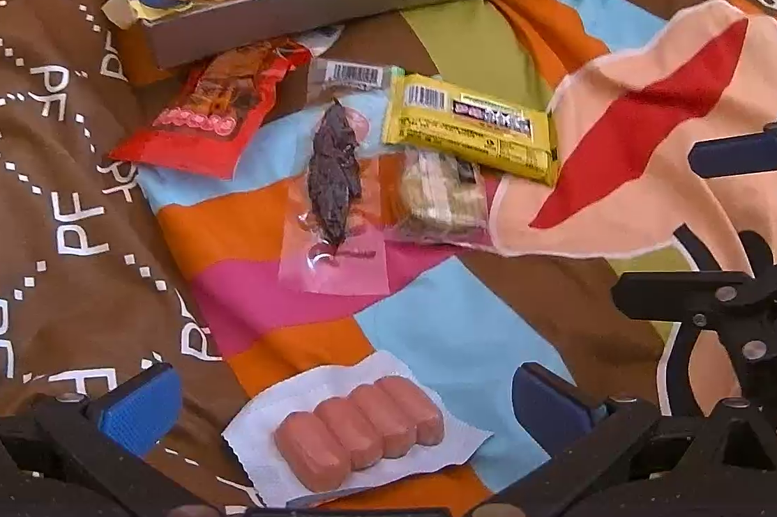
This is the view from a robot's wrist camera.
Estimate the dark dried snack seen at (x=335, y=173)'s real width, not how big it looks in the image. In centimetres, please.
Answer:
2.7 cm
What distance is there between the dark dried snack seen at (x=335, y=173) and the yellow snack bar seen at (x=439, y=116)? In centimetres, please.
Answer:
7.7 cm
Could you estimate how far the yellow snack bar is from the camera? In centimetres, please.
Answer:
29.7 cm
